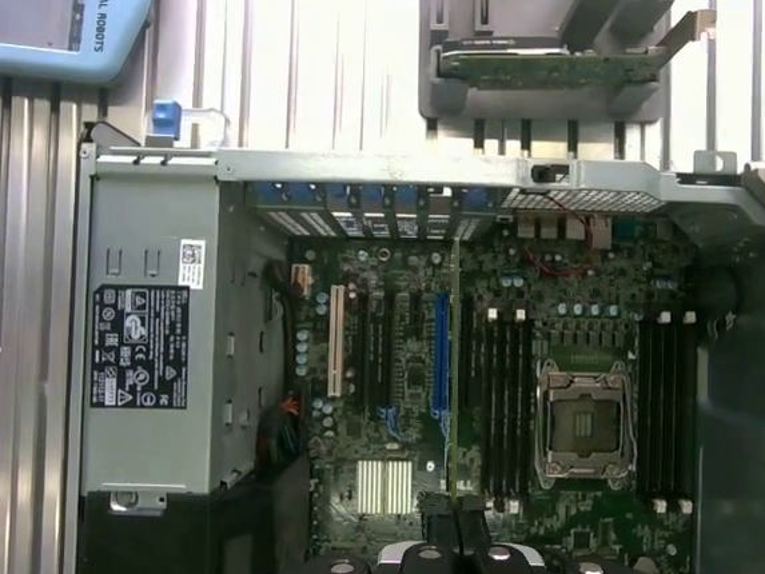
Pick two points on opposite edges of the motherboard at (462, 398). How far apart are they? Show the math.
Physical size ≈ 31.1 cm
Opposite edges: (302, 396), (690, 401)
Size in the image = √((690 - 302)² + (401 - 396)²) = 388 px
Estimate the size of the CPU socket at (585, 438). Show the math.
Physical size ≈ 8.3 cm
Opposite edges: (585, 373), (585, 477)
Size in the image = 477 - 373 = 104 px
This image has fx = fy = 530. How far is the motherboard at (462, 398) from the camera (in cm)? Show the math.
Depth = focal length · physical size / size in the image = 530 · 31.1 / 388 = 42.5 cm
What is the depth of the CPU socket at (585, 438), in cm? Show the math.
Depth = focal length · physical size / size in the image = 530 · 8.3 / 104 = 42.3 cm
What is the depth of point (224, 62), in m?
0.440
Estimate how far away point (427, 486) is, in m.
0.418
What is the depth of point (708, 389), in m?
0.415
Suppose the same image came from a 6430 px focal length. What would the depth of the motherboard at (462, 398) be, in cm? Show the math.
Depth = focal length · physical size / size in the image = 6430 · 31.1 / 388 = 515.4 cm
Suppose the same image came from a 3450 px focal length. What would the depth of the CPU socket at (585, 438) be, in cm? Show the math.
Depth = focal length · physical size / size in the image = 3450 · 8.3 / 104 = 275.3 cm
